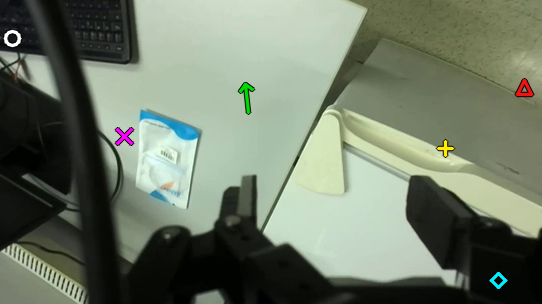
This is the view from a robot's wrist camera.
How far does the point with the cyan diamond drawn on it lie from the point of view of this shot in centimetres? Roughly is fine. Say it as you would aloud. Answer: Nine centimetres.
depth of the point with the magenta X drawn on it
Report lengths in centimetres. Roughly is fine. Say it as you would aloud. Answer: Eighty-three centimetres.
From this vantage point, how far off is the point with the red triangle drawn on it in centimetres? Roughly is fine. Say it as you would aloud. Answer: One hundred eighteen centimetres.
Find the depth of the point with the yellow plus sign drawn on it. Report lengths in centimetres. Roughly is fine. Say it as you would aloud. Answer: Forty-eight centimetres.
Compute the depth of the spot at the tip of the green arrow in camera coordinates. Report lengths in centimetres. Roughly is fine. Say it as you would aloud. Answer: Sixty-eight centimetres.
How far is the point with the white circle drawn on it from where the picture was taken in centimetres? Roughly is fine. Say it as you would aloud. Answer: Eighty-two centimetres.
